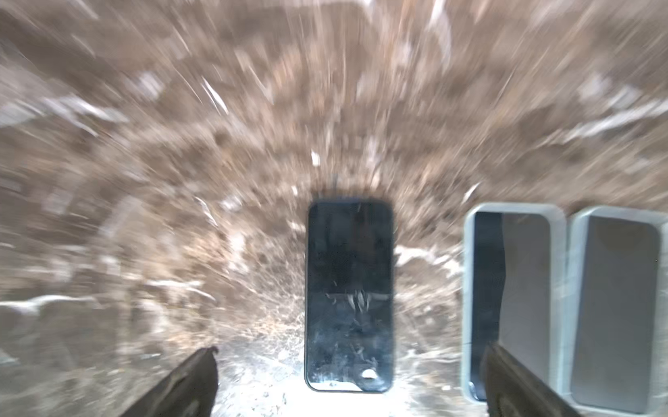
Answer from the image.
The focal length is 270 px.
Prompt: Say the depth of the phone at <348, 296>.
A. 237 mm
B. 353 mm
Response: A. 237 mm

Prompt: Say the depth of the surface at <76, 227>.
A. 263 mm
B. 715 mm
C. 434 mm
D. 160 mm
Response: A. 263 mm

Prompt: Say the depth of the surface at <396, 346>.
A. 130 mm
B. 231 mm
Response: B. 231 mm

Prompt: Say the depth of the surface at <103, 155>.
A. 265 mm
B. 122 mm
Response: A. 265 mm

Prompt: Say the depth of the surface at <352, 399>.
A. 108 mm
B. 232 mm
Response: B. 232 mm

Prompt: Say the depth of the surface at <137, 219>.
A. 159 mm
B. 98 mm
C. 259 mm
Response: C. 259 mm

